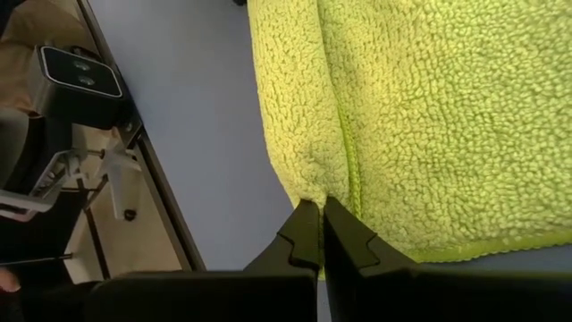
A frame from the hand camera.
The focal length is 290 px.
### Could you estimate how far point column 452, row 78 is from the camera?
It's 4.1 inches away.

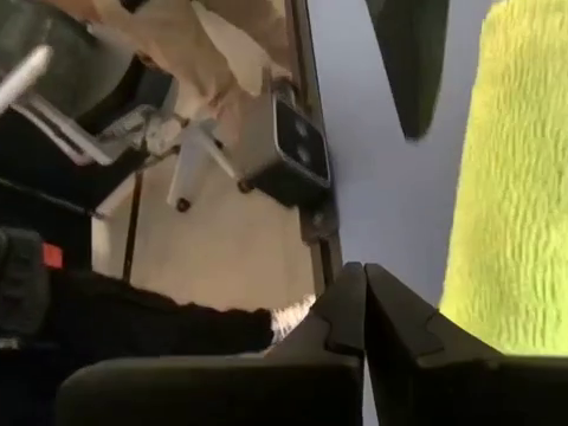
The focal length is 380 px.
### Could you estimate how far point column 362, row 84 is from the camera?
It's 9.2 inches away.

